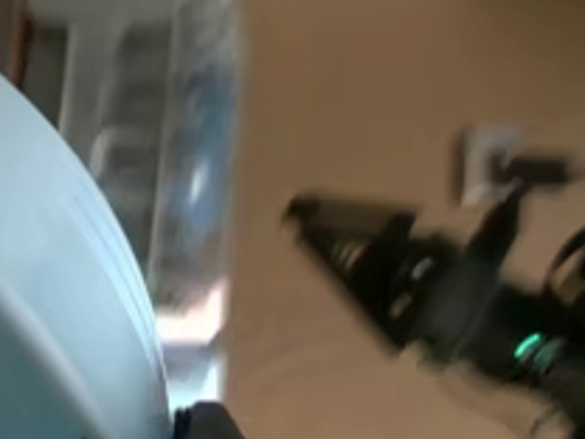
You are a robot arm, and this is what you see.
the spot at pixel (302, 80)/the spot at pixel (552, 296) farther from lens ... the spot at pixel (302, 80)
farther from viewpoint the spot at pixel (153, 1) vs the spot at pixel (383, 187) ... the spot at pixel (383, 187)
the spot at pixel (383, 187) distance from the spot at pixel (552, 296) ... 627 mm
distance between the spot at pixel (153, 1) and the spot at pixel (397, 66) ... 633 mm
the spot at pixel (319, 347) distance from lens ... 1134 mm
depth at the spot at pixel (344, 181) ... 1147 mm
